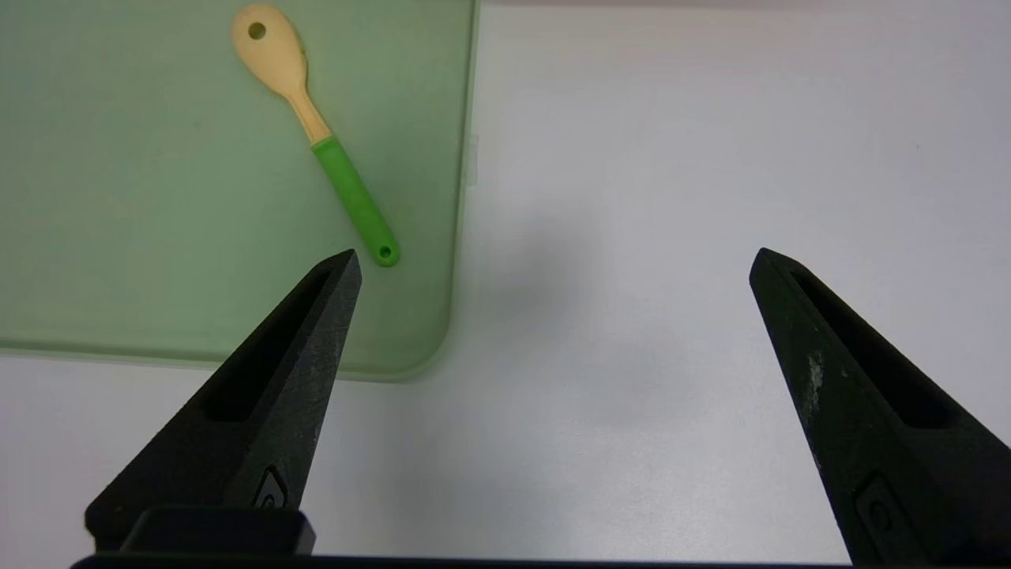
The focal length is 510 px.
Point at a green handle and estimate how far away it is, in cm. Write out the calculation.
Location: (363, 212)
Opposite edges: (321, 139), (393, 264)
Apparent size = sqrt((393 - 321)^2 + (264 - 139)^2) = 144 px
True size: about 8.1 cm
Depth = focal length * true size / apparent size = 510 * 8.1 / 144 = 28.7 cm
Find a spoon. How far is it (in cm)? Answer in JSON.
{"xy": [264, 38], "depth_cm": 28.7}
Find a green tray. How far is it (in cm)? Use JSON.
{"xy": [174, 216], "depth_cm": 29.7}
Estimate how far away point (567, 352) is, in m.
0.276
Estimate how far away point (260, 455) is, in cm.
6.8
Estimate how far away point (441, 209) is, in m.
0.290
